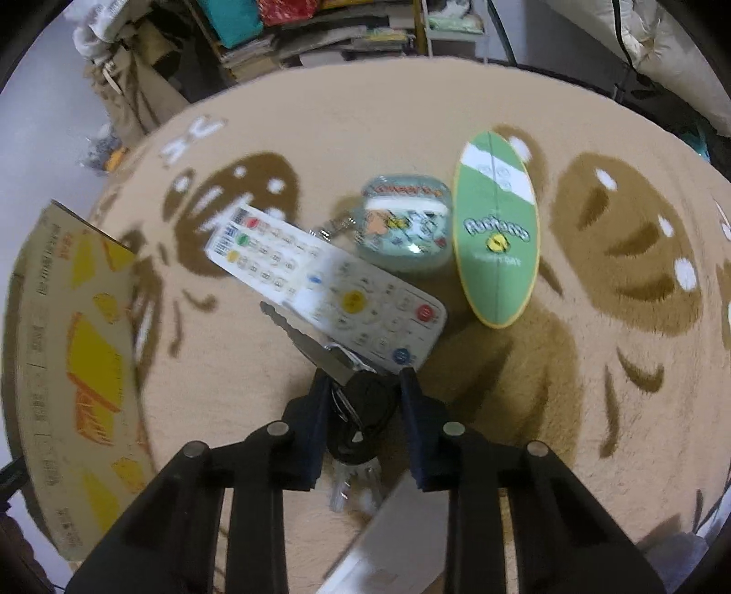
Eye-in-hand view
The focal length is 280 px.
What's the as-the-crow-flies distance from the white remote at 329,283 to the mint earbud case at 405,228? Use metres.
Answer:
Approximately 0.048 metres.
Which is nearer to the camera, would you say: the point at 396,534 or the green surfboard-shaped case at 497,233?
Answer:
Looks like the point at 396,534.
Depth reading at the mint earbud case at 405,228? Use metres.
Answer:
The camera is 0.138 metres from the mint earbud case at 405,228.
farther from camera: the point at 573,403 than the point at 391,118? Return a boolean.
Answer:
False
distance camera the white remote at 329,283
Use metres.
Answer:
About 0.144 metres.
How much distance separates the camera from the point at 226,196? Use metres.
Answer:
It's roughly 0.195 metres from the lens.
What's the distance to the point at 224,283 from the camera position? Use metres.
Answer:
Roughly 0.173 metres from the viewpoint.
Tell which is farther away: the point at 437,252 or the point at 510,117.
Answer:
the point at 510,117
